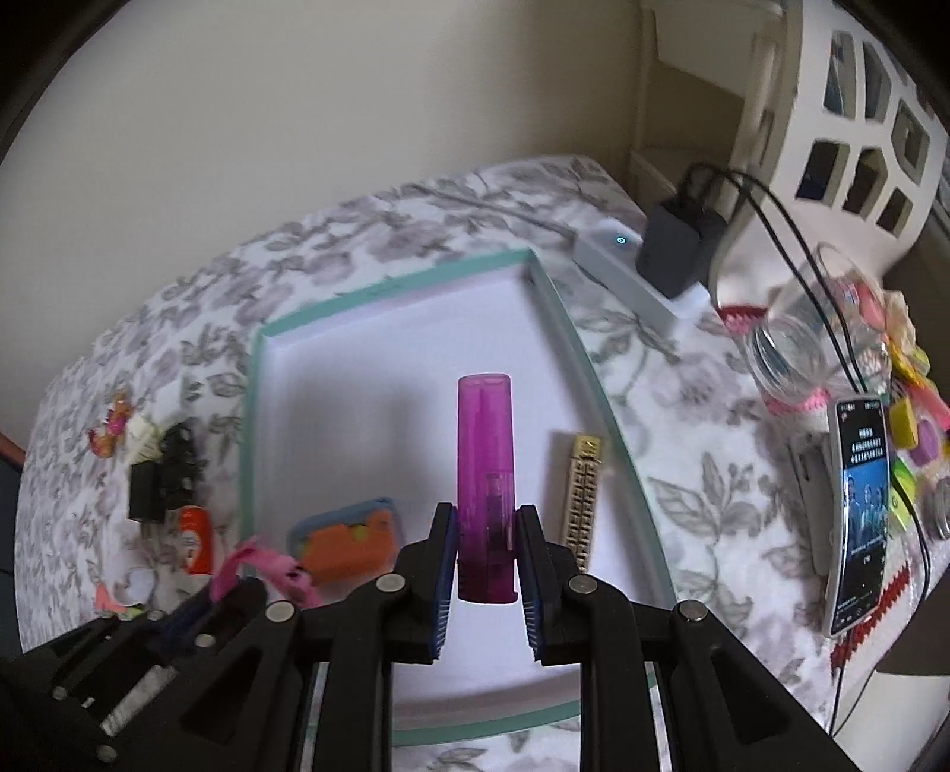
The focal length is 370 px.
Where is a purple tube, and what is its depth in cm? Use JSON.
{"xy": [484, 451], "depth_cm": 12.2}
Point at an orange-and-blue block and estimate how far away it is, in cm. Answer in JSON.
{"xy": [345, 538], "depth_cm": 18.1}
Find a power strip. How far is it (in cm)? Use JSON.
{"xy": [623, 279], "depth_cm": 24.7}
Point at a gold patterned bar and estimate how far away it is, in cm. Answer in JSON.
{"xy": [582, 493], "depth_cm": 18.1}
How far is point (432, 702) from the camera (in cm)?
15.6
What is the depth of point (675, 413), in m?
0.22
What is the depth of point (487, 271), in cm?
26.6
